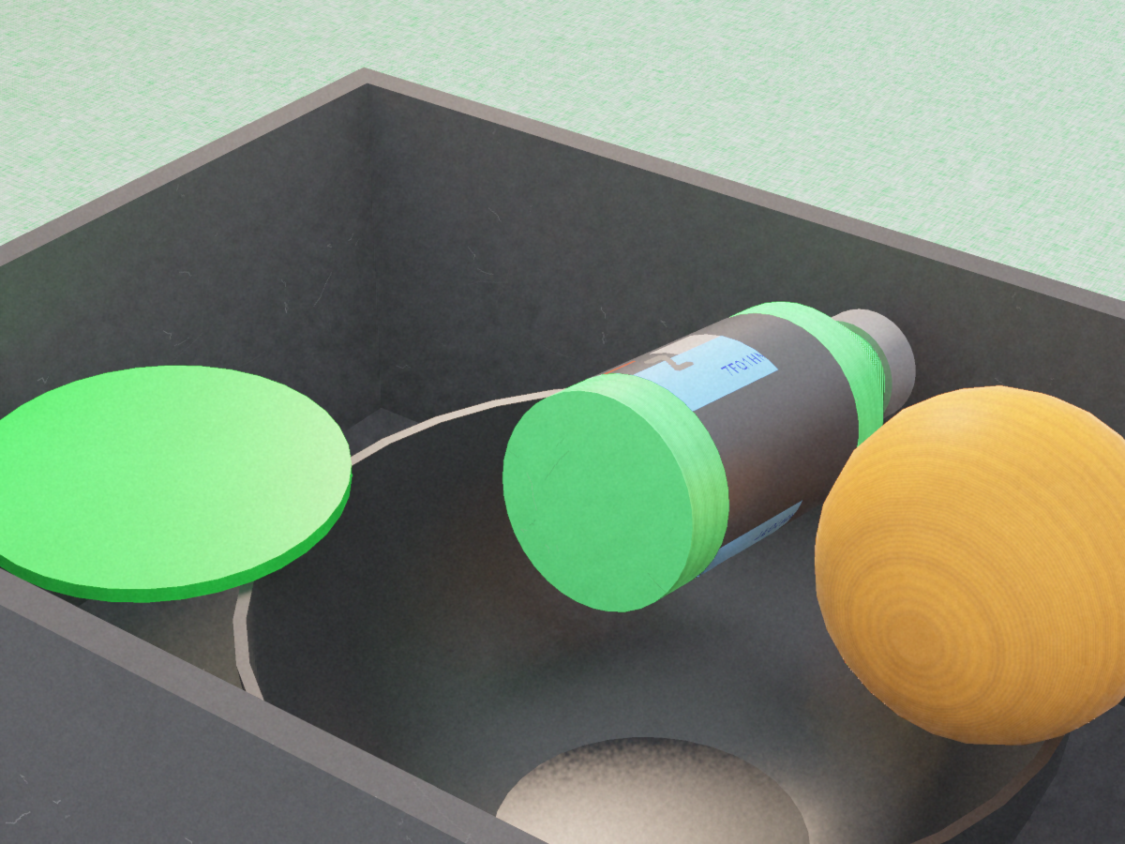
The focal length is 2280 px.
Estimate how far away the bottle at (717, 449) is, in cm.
52.8
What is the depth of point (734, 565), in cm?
62.8
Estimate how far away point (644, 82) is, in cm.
289.5
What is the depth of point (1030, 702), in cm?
46.6
